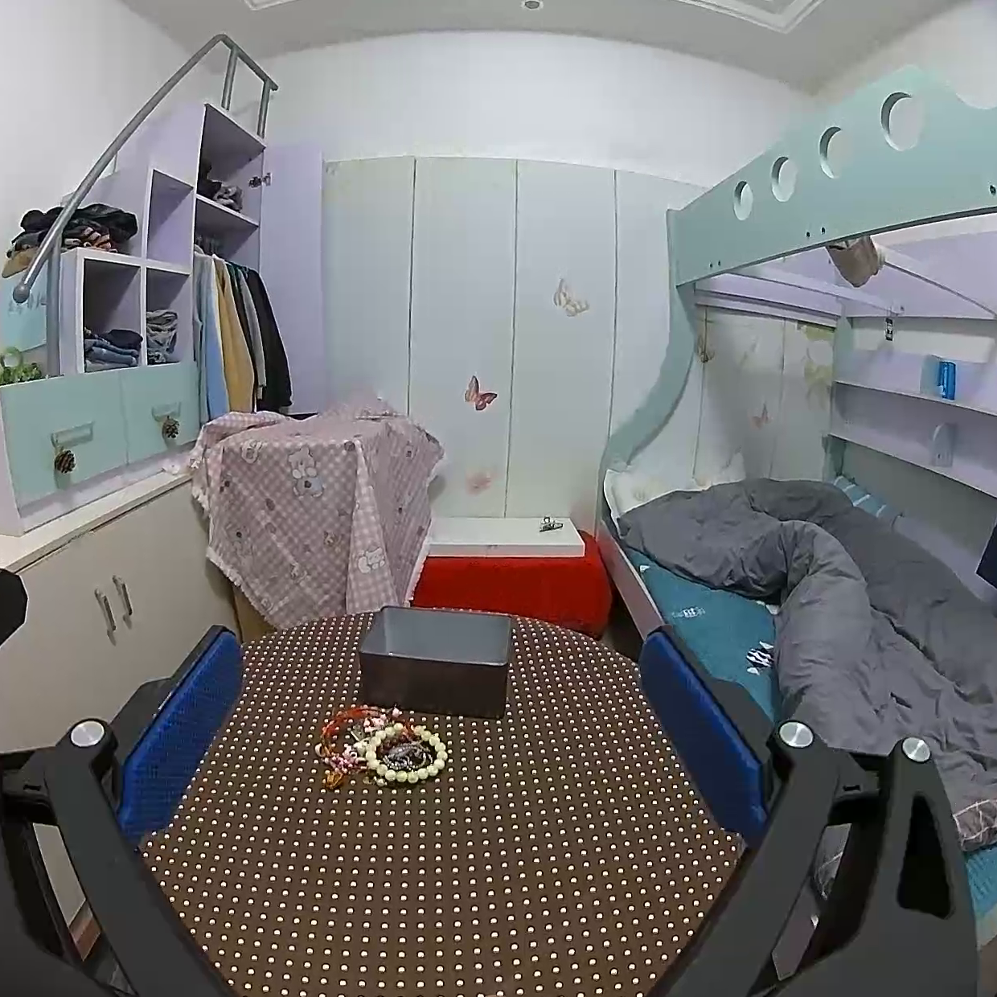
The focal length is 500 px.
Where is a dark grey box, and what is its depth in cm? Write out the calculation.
Position in the image: (443, 662)
Endpoints: (359, 655), (507, 667)
Apparent size = sqrt((507 - 359)**2 + (667 - 655)**2) = 148 px
True size ~ 13.8 cm
Depth = focal length * true size / apparent size = 500 * 13.8 / 148 = 46.6 cm
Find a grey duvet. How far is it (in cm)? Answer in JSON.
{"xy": [854, 576], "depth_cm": 78.7}
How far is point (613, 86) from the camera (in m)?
1.478
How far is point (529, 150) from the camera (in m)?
1.600
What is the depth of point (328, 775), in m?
0.360
